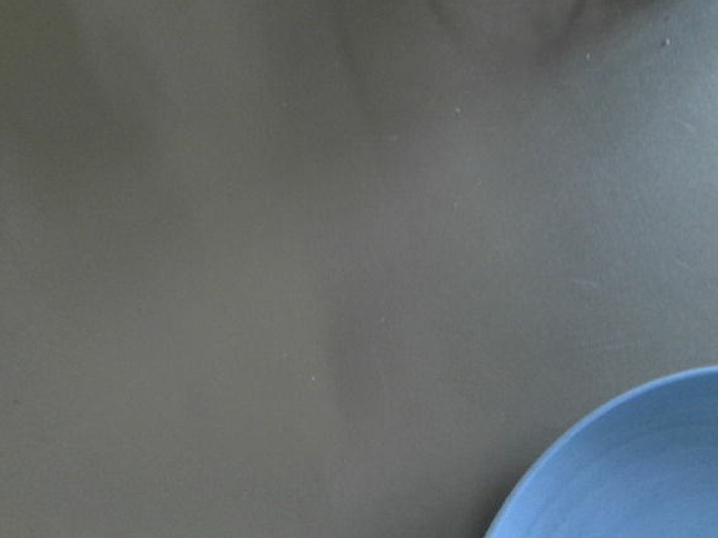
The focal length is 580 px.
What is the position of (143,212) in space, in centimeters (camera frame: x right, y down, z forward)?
(-7.6, -2.0, 20.5)

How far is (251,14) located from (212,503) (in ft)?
0.590

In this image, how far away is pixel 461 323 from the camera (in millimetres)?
206

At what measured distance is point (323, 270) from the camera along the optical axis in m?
0.206

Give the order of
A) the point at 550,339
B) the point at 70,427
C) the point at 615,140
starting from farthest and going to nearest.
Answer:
the point at 615,140 → the point at 550,339 → the point at 70,427

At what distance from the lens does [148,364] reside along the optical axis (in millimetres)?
194

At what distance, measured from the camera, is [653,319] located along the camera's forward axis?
21.3cm

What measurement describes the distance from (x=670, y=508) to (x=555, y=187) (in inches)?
4.68

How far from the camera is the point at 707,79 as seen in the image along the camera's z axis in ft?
0.785

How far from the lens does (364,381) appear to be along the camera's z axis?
199 millimetres

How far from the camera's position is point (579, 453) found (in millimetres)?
186

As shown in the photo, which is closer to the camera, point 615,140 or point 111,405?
point 111,405

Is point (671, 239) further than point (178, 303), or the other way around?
point (671, 239)

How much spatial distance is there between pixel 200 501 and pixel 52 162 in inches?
5.04

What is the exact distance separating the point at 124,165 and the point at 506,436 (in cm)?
16.5

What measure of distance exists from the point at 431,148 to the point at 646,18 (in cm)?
11.3

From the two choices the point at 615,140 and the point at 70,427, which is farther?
the point at 615,140

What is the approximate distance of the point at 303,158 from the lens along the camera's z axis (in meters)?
0.215

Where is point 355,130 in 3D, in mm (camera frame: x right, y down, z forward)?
(-1, -53, 220)

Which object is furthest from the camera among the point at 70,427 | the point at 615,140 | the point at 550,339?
the point at 615,140

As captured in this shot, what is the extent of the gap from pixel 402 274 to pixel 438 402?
1.84 inches

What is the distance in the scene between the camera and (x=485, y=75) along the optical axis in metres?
0.230

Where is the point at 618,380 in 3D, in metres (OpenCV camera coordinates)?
(0.093, 0.040, 0.207)
